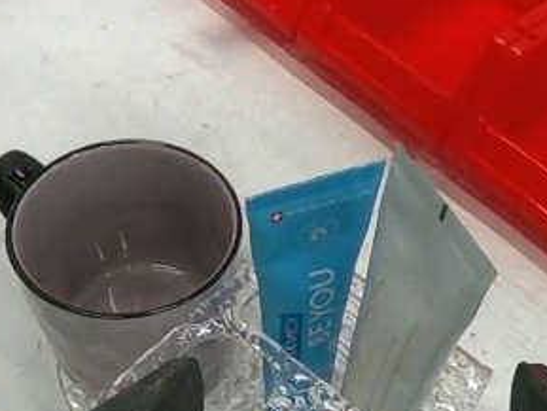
Find the distance between the point at (307, 220) and the camera. Report lengths in cm. No need to be exact. About 23 centimeters
From the camera's point of view, which is nearer: the point at (426, 182) or the point at (341, 52)? The point at (426, 182)
Compare the depth of the point at (52, 400) and the point at (470, 27). Which is farther? The point at (470, 27)
